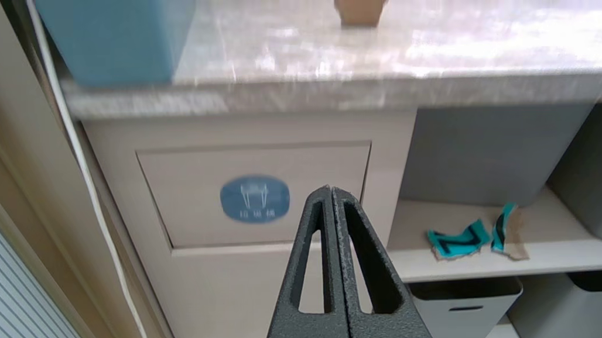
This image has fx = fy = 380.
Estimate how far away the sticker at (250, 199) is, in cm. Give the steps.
Actual span ≈ 10.0 cm
Edge pixels: (220, 199), (289, 199)
Span in pixels = 289 − 220 = 69 px
Distance from the camera = focal length × actual span ÷ span in pixels = 380 × 10.0 ÷ 69 = 55.1 cm
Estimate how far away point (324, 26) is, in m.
0.506
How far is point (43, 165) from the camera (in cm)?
42.7
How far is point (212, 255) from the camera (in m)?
0.622
